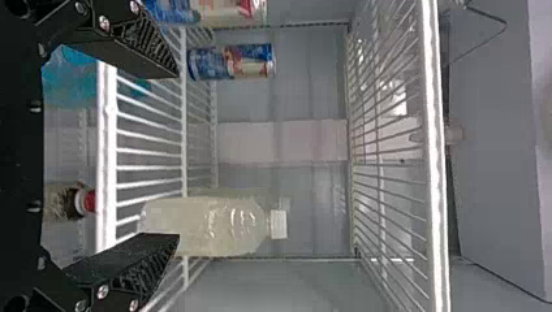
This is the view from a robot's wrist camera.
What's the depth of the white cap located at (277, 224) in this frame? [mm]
300

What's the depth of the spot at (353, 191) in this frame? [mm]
554

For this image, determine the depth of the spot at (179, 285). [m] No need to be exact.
0.42

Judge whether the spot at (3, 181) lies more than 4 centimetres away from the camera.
yes

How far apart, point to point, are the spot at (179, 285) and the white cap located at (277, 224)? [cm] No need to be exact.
23

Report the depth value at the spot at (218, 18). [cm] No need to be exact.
28

